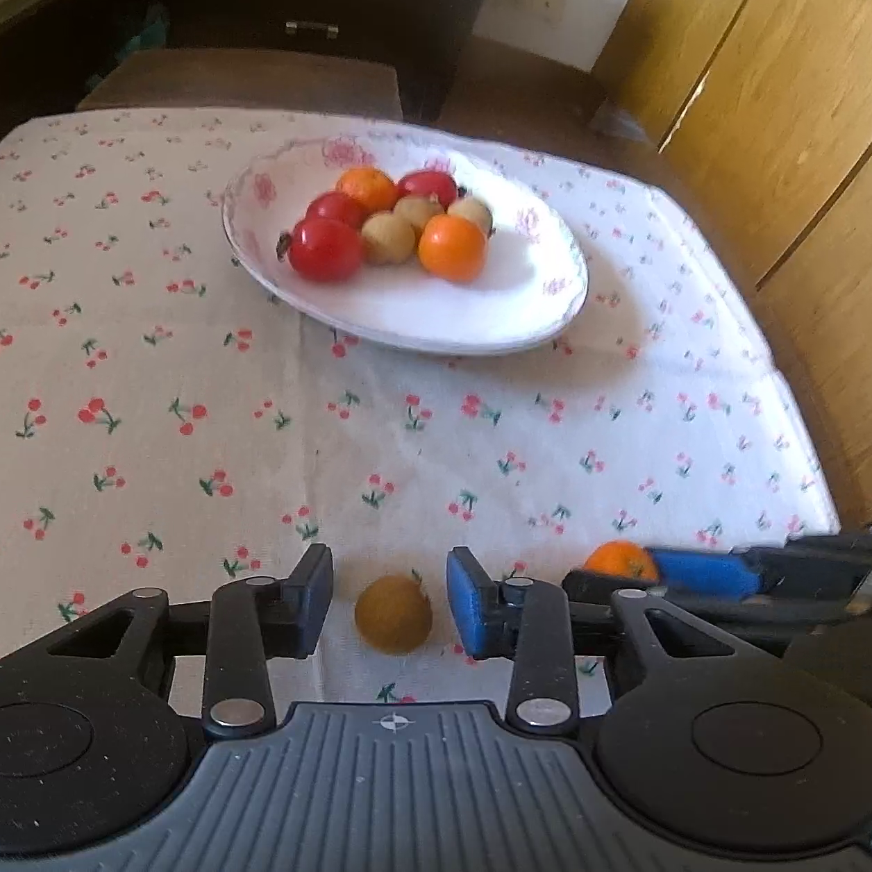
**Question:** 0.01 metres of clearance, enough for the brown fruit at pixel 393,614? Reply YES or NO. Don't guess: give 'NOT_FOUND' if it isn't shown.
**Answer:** NO

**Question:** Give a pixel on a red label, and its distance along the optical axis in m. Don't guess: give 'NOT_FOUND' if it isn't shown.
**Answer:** NOT_FOUND

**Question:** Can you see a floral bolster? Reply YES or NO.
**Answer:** NO

